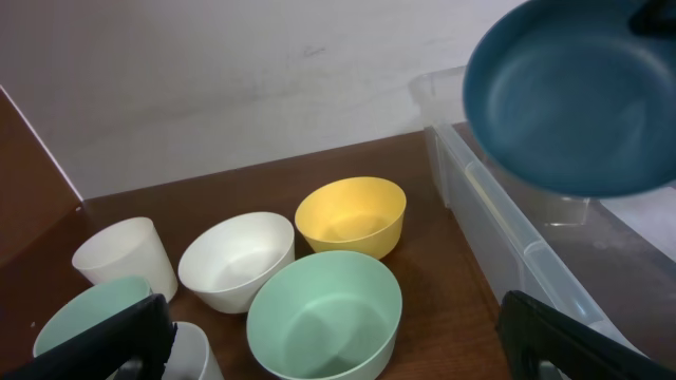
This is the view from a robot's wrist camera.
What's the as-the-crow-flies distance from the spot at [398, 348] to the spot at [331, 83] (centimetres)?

approximately 43.7 centimetres

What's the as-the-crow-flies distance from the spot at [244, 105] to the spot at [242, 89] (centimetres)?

approximately 2.7 centimetres

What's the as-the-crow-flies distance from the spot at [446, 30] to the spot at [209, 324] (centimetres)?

approximately 52.4 centimetres

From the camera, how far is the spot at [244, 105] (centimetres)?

approximately 59.3 centimetres

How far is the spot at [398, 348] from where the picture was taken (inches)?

approximately 10.5 inches

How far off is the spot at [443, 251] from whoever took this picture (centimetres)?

approximately 34.9 centimetres

